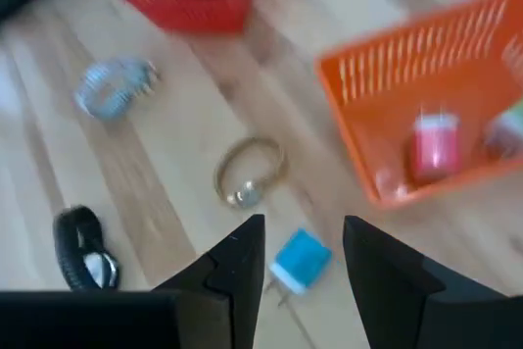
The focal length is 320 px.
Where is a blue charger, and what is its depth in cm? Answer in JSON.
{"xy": [298, 261], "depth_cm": 20.2}
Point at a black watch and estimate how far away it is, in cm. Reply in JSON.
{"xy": [84, 248], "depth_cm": 25.2}
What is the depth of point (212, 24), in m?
0.301
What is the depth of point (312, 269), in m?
0.199
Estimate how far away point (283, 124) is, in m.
0.269
